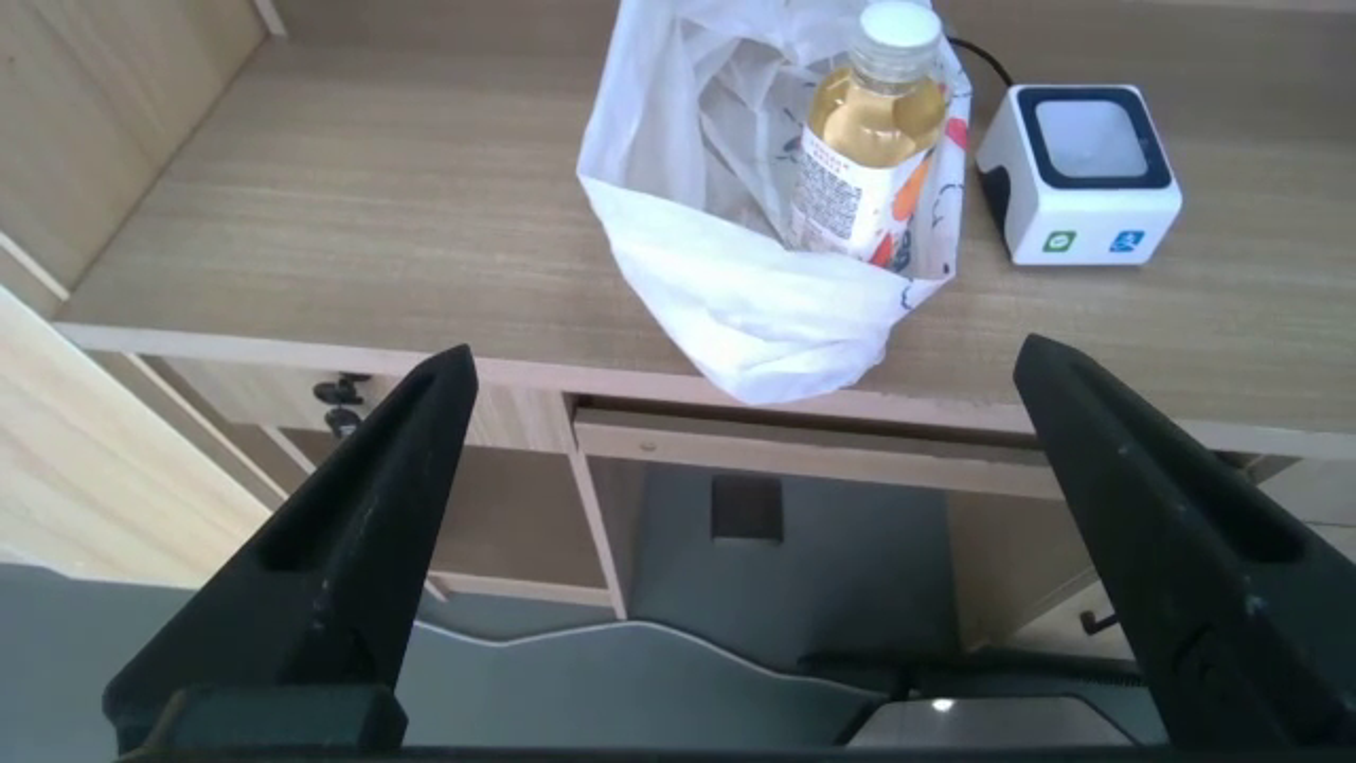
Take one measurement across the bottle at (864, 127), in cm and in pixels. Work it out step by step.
Physical size ≈ 6.2 cm
Endpoints: (810, 113), (931, 145)
Size in the image = sqrt((931 - 810)^2 + (145 - 113)^2) = 125 px
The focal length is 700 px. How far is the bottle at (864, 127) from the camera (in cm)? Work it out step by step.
Depth = focal length * physical size / size in the image = 700 * 6.2 / 125 = 34.7 cm
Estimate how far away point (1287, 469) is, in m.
0.46
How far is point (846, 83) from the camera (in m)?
0.34
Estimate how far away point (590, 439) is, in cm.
53.7
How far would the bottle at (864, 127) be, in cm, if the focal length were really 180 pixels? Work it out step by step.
Depth = focal length * physical size / size in the image = 180 * 6.2 / 125 = 8.9 cm
